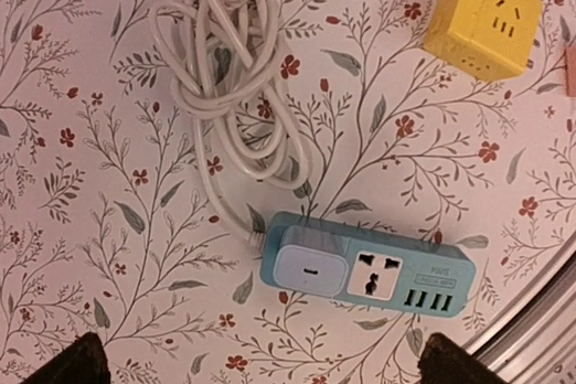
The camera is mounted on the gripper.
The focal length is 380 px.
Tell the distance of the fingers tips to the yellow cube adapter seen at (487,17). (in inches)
8.8 in, roughly.
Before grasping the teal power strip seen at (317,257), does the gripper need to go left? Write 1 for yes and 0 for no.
0
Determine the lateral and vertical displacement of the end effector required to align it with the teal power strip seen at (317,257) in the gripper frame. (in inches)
Move the gripper 1.2 in right and 1.9 in down.
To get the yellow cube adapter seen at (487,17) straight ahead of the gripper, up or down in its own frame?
You'd move up.
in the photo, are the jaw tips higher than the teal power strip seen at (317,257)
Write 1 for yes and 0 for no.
0.
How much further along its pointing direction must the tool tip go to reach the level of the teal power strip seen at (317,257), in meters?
Looks like 0.107 m.
